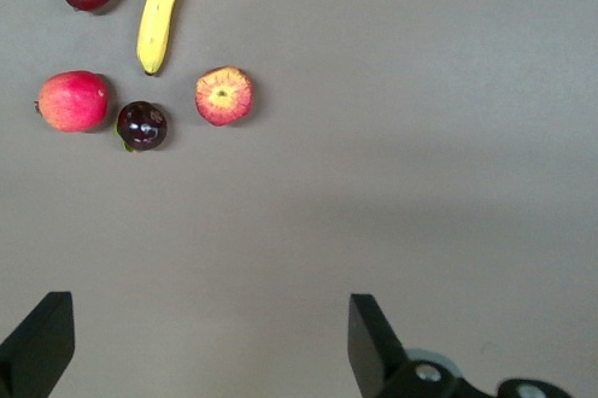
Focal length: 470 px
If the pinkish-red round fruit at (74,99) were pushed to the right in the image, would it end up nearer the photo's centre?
Yes.
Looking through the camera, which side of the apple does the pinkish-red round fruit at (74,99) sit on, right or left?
Left.
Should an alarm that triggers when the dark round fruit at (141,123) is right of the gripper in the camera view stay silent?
Yes.
